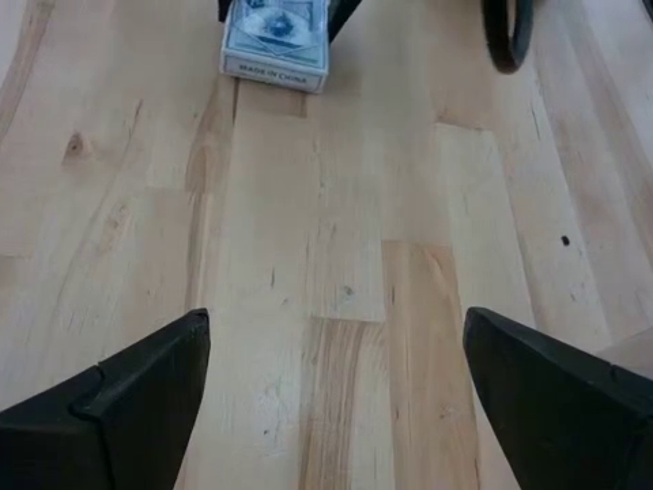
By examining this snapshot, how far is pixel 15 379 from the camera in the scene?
0.177m

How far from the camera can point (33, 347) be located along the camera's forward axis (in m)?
0.184

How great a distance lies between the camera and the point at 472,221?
0.271m

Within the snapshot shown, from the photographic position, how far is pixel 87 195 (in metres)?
0.221

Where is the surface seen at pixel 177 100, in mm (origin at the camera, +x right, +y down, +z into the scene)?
(-90, -87, 260)

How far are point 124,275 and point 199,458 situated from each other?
9.1cm

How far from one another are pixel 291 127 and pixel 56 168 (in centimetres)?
13.3

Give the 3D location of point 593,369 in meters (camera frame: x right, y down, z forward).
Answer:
(0.044, 0.021, 0.075)

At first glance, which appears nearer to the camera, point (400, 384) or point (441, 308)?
point (400, 384)

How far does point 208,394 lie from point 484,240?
0.177 metres

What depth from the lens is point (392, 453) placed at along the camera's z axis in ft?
0.661

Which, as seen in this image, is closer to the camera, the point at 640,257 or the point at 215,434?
the point at 215,434

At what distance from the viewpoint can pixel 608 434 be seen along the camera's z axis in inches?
2.58

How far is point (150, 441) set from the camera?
2.83 inches

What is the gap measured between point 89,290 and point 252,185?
10.0 centimetres

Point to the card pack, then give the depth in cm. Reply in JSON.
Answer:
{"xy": [275, 40], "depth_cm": 27.1}

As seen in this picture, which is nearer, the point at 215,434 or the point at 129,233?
the point at 215,434

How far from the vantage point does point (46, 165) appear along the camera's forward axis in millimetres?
222
